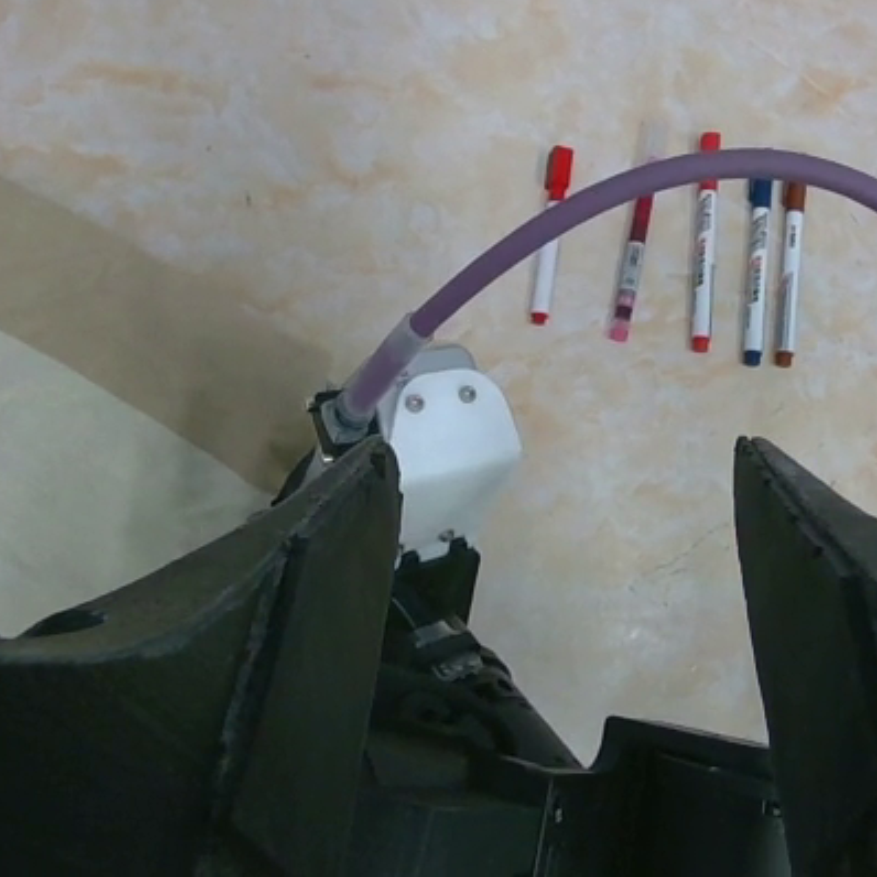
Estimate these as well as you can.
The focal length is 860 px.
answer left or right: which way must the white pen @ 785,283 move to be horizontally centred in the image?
Left
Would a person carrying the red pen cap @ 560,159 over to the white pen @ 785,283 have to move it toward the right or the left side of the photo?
Right
